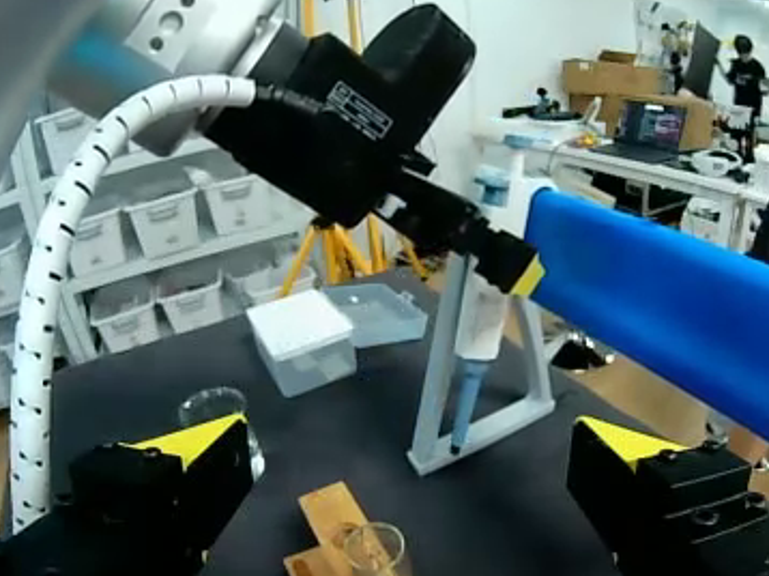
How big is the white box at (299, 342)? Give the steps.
Physical size: about 11.6 cm
Opposite edges: (260, 356), (352, 325)
Apparent size = sqrt((352 - 260)^2 + (356 - 325)^2) = 97 px
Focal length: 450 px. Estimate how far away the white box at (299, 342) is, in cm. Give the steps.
Distance from the camera = focal length * physical size / apparent size = 450 * 11.6 / 97 = 53.8 cm
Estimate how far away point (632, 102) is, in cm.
188.2
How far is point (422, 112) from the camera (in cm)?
19.3
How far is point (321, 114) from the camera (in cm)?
17.1
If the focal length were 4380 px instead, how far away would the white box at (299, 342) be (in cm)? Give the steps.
Distance from the camera = focal length * physical size / apparent size = 4380 * 11.6 / 97 = 523.8 cm
